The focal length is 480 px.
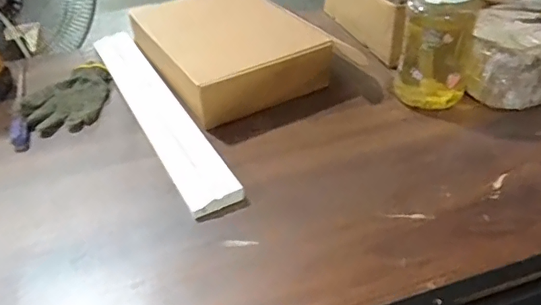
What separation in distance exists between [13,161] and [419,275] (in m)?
0.601

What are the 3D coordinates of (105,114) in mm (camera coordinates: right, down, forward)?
(-278, -64, 814)

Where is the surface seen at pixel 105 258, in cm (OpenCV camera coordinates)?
(-20.2, 13.0, 59.1)

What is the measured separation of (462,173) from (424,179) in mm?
55

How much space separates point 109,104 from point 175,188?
0.266m

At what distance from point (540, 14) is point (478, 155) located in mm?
304

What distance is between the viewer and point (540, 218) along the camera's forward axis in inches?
23.85

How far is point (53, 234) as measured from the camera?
62.0cm

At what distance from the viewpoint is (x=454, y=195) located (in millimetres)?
643

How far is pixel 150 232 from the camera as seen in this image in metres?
0.616

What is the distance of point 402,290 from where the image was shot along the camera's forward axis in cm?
53.7

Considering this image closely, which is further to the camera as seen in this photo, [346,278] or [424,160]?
[424,160]

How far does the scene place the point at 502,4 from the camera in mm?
830

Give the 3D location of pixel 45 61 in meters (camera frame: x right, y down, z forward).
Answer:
(-0.461, -0.187, 0.987)

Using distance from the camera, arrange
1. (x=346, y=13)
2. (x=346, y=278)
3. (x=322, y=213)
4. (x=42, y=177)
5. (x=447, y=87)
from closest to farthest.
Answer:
(x=346, y=278), (x=322, y=213), (x=42, y=177), (x=447, y=87), (x=346, y=13)

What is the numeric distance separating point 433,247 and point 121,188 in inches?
16.60

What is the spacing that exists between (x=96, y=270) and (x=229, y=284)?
0.532 feet

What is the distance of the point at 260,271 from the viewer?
1.878ft

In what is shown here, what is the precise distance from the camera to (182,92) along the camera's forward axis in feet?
2.647

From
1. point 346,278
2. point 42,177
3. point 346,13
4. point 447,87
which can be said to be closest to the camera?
point 346,278

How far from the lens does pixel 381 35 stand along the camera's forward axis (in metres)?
0.921

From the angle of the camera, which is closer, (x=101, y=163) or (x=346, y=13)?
(x=101, y=163)
